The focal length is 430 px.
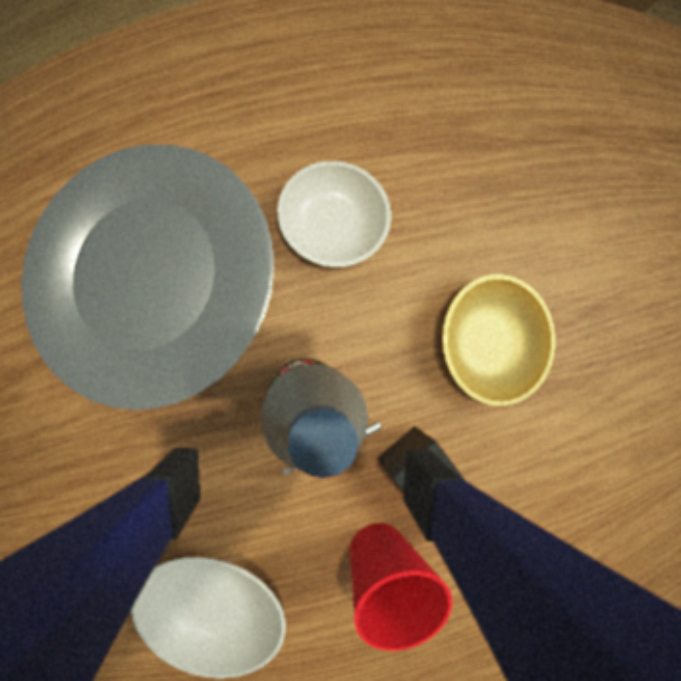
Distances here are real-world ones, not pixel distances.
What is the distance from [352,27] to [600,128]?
11.77 inches

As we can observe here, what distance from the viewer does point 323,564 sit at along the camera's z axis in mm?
360

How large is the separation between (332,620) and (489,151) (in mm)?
493

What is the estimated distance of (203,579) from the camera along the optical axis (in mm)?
341

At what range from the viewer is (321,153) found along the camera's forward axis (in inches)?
14.18

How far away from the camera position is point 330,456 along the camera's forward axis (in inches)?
6.92

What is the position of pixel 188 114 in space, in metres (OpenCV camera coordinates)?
(-0.135, -0.217, 0.345)

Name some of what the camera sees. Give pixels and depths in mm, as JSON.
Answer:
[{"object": "cup", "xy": [398, 600], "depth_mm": 312}, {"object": "plate", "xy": [147, 276], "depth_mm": 337}, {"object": "bottle", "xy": [317, 429], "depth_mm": 175}, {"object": "bowl", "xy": [334, 213], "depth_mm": 357}]

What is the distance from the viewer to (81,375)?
320 millimetres

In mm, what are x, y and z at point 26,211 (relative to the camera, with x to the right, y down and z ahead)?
(-300, -140, 325)

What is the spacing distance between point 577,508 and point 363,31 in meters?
0.551

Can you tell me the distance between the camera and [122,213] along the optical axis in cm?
33.4

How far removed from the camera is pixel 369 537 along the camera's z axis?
1.101 feet

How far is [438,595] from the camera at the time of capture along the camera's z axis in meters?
0.279

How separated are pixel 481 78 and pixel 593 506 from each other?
0.477 meters
